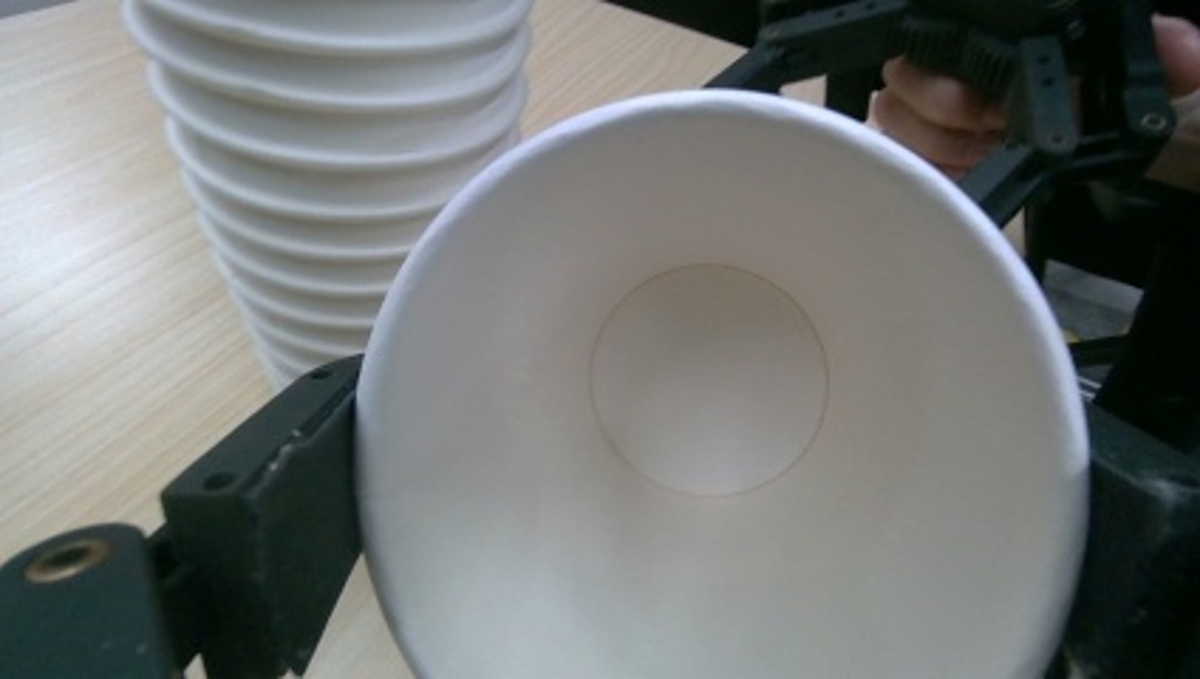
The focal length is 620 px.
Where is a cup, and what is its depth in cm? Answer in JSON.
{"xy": [723, 411], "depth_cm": 9.6}
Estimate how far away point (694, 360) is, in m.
0.095
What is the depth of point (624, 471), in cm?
10.0
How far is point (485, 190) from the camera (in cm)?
6.5
